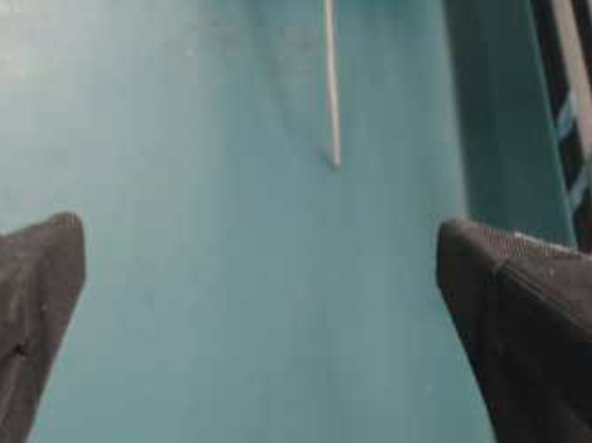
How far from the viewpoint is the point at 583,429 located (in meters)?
0.136

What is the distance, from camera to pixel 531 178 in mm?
386

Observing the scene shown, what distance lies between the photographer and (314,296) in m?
0.350

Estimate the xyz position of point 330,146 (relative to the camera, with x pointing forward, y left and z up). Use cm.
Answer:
(38.8, -1.2, 2.6)

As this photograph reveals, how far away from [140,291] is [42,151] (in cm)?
6.5

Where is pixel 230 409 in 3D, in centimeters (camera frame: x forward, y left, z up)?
(32.5, 1.9, -5.3)

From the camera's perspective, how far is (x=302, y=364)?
1.100 feet

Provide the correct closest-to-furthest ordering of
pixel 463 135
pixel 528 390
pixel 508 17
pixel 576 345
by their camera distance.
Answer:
pixel 576 345, pixel 528 390, pixel 463 135, pixel 508 17

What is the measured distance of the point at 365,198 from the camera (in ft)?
1.231

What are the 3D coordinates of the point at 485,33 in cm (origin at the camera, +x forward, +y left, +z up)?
(42.8, -7.0, 7.0)

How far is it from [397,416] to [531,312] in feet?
0.673

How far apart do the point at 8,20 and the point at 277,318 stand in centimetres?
15.8

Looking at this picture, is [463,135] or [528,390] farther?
[463,135]

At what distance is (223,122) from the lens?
0.390m

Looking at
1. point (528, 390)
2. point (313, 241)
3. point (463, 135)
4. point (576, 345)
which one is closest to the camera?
point (576, 345)

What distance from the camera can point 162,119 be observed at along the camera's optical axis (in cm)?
38.8

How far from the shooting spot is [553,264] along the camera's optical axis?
0.136 metres

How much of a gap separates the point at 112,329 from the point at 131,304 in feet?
0.034

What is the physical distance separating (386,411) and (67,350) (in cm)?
9.4

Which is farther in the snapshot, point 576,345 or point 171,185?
point 171,185

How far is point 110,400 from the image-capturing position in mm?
323

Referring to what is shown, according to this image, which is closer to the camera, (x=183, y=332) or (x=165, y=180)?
(x=183, y=332)
